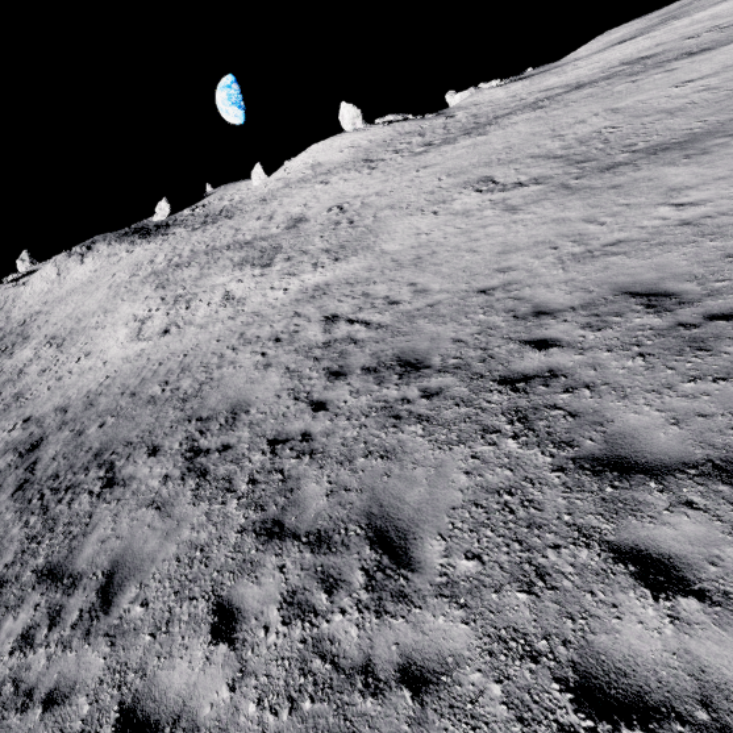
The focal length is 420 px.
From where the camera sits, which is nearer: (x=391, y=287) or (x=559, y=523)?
(x=559, y=523)

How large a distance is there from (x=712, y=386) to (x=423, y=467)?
338 cm

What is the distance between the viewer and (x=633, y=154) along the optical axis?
13.6m

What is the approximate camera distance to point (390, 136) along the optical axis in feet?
134

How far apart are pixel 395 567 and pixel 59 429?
14092 millimetres

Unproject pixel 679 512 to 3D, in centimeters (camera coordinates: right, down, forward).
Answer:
(268, 125, 356)

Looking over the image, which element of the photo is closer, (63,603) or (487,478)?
(487,478)

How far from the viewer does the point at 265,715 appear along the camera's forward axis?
350 centimetres

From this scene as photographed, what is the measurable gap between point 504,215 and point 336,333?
24.0 ft

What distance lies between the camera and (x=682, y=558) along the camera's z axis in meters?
3.24

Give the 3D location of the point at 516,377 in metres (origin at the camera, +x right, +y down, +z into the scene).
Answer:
(2.26, 0.16, 6.29)

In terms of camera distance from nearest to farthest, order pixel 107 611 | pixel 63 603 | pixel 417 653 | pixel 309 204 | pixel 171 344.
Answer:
pixel 417 653
pixel 107 611
pixel 63 603
pixel 171 344
pixel 309 204

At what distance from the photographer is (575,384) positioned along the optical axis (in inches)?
219

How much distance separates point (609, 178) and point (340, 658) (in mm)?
14433

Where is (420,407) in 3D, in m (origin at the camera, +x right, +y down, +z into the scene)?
(0.86, 0.64, 6.62)

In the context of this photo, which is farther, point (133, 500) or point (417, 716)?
point (133, 500)

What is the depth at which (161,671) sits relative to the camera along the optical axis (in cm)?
430

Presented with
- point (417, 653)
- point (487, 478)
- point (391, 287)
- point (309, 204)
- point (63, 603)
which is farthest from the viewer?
point (309, 204)

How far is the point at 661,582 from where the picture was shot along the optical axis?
124 inches

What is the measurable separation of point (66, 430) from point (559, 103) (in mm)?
29031

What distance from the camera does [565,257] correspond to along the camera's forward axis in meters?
9.57

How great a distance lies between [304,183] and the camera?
39.9 metres

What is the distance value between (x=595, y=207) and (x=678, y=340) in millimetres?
7263
